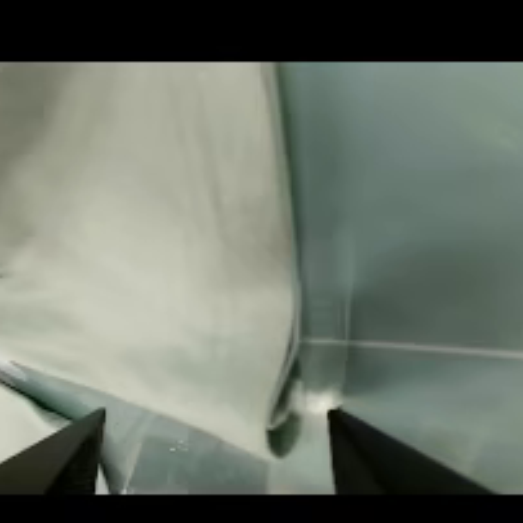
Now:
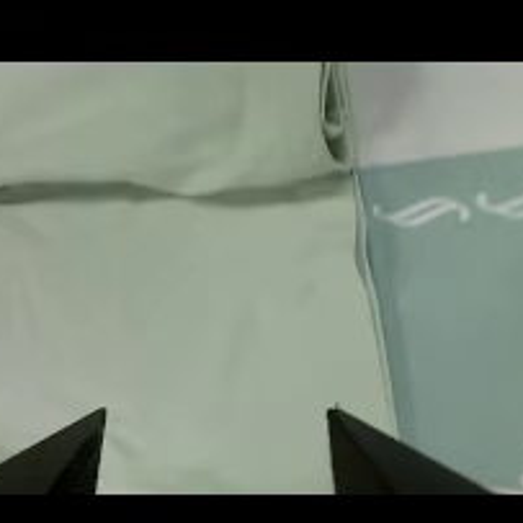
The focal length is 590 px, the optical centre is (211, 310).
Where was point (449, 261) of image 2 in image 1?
out of view
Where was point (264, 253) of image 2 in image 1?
out of view
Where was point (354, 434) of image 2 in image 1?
on the gripper
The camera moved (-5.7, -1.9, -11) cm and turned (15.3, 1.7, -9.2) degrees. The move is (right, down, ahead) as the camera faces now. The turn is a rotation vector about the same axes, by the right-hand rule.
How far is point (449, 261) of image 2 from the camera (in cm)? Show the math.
Same point in image 1: out of view, so can't triangulate
Depth by eye ≈ 21.8 cm
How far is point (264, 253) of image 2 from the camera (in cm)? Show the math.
Same point in image 1: out of view, so can't triangulate
Depth by eye ≈ 25.9 cm
